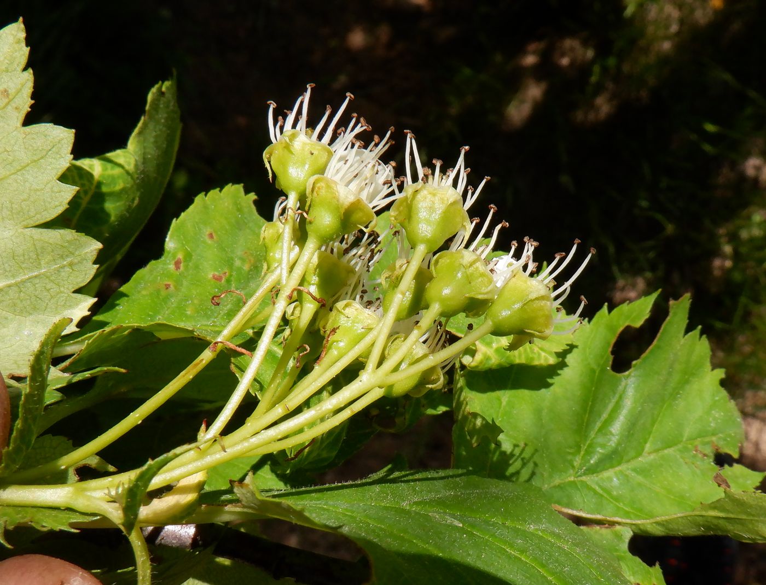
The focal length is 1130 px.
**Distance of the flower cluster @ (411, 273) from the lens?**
About 88 mm

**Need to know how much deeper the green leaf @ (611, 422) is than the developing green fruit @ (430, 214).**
About 26 mm

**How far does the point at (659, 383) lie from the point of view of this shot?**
About 117 mm

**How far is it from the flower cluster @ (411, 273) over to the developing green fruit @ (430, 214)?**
About 5 mm

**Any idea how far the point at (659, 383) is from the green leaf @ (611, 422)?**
About 6 mm

